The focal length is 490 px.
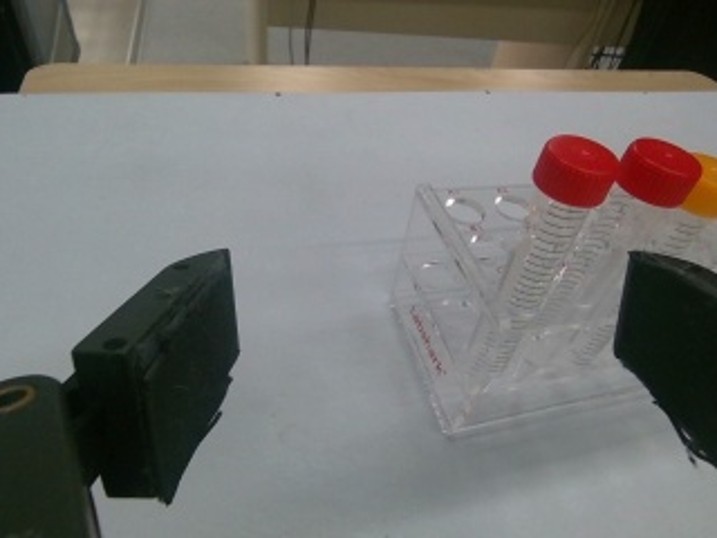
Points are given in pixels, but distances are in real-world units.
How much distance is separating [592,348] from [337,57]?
2.21m

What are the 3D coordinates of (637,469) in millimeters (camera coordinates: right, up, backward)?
(120, -86, -204)

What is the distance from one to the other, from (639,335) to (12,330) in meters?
0.24

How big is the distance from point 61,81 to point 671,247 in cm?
46.4

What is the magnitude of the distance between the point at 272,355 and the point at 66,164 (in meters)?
0.19

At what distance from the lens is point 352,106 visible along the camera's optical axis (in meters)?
0.41

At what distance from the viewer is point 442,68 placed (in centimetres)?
54.3

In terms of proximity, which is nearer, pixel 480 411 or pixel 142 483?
pixel 142 483

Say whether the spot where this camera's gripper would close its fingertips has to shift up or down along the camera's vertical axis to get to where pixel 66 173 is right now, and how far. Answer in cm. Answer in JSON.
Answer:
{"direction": "up", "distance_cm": 6.0}

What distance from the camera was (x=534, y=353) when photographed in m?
0.20

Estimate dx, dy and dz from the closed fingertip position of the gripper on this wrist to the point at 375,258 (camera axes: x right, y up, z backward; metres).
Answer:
(-0.004, 0.008, -0.167)

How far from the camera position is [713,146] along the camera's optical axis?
0.44m

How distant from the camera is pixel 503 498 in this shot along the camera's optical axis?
0.619 feet

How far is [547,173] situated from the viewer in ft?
0.43

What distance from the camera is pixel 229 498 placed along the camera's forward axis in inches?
7.01

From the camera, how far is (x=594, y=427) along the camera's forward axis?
0.22m

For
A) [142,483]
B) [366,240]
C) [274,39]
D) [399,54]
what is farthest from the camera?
[399,54]

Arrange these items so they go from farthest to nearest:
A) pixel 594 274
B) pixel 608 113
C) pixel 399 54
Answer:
pixel 399 54 → pixel 608 113 → pixel 594 274

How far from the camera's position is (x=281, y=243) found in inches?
10.96

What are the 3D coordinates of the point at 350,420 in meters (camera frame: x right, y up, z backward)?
(-0.003, -0.064, -0.206)

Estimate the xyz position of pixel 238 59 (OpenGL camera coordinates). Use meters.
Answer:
(-0.516, 0.906, -2.113)

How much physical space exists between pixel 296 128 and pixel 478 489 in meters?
0.28

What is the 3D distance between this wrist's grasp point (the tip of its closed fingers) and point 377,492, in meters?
0.11

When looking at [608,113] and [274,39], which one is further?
[274,39]

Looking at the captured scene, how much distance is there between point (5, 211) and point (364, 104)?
0.27 meters

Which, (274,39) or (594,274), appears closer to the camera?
(594,274)

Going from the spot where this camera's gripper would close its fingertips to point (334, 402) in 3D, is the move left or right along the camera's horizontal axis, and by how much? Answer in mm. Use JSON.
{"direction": "left", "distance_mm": 24}
